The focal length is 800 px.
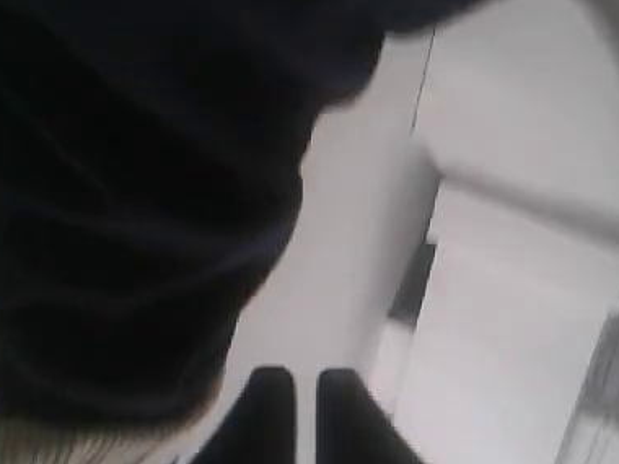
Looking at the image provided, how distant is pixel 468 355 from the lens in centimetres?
99.2

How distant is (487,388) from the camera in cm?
99.4

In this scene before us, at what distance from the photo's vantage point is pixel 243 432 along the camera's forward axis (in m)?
0.090

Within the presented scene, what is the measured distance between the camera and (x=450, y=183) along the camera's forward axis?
2.927 ft

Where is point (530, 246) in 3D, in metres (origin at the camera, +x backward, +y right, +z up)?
(-0.875, 0.241, -0.016)

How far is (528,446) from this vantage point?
0.992m

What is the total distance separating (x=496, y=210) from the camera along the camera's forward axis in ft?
2.878

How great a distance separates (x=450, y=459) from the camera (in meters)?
1.059

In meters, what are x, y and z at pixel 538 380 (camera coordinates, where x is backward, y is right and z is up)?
(-0.948, 0.270, -0.175)

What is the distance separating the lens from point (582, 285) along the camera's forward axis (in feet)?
2.821

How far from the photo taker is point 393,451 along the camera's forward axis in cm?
9.2
